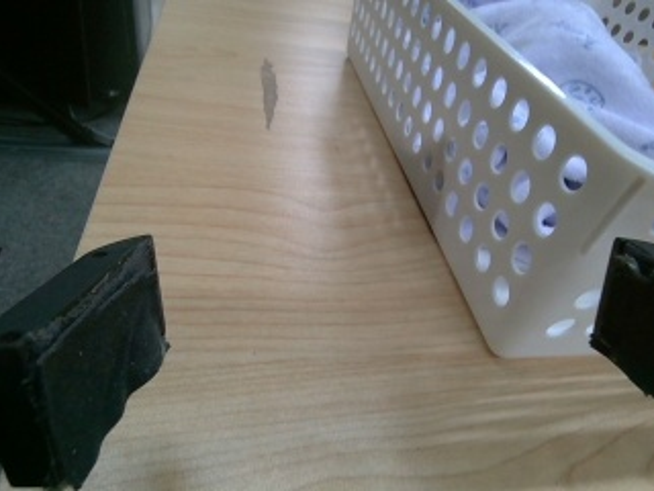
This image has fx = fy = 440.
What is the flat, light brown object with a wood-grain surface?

A table

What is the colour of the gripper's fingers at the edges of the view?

Black

From where this photo was taken, how far away is the cloth at (593, 62) (mm)?

The distance from the camera to the cloth at (593, 62) is 195 millimetres.

Estimate the camera's range to the point at (499, 438). [mm]

Relative to the camera, the point at (499, 438) sits at a depth of 129 millimetres.

Give me the depth of the point at (440, 365). [mm]

Seen from the camera, the point at (440, 365) lies at a depth of 144 millimetres.

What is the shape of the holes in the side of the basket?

The holes are oval in appearance.

Tell me: the small dark scuff at (268, 93) or the point at (238, 238), which is nearer the camera?

Of the point at (238, 238) and the small dark scuff at (268, 93), the one nearer the lens is the point at (238, 238).

